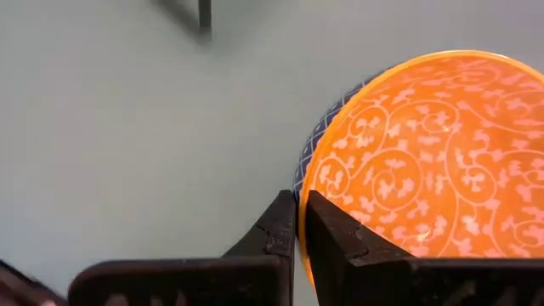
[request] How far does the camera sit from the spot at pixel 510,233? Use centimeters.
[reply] 12.9 cm from the camera.
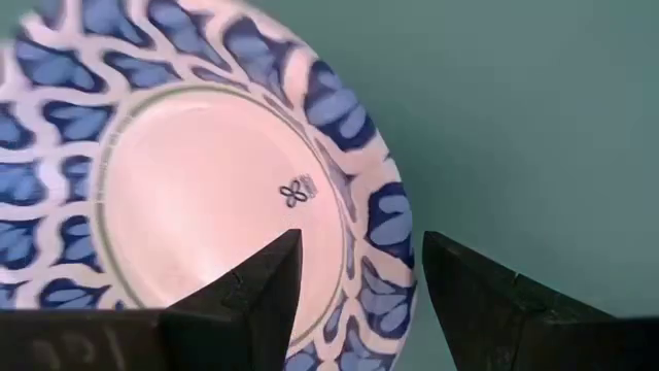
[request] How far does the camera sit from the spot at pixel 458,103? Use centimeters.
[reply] 12.2 cm from the camera.
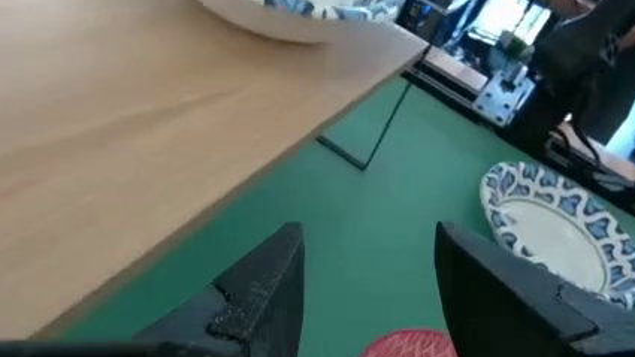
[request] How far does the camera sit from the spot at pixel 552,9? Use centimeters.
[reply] 176.6 cm from the camera.
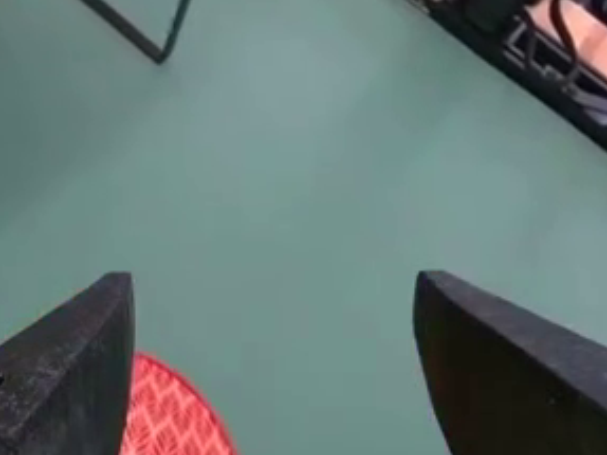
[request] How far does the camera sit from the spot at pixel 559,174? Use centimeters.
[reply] 55.6 cm from the camera.
